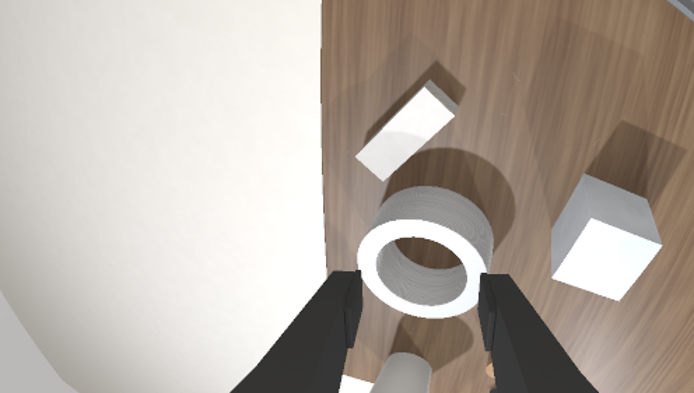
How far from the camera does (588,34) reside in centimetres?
24.9

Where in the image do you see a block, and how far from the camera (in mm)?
[603, 238], 262 mm

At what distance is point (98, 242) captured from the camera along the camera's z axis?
6.443ft

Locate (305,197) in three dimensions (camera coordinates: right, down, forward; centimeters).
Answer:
(-11.8, 0.5, 126.6)

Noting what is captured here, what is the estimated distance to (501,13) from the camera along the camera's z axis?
0.265 meters

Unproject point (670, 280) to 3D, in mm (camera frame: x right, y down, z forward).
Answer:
(287, 84, 321)

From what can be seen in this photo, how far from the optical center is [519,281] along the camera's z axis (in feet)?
1.252

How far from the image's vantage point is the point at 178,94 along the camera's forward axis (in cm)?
124.6

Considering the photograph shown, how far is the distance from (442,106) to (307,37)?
2.554ft

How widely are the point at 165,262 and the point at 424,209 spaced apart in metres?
1.682

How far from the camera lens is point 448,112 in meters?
0.301

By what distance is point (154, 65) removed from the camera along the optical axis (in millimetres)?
1223

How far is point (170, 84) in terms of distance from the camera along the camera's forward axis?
1.239 metres

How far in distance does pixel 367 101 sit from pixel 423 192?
0.280 feet
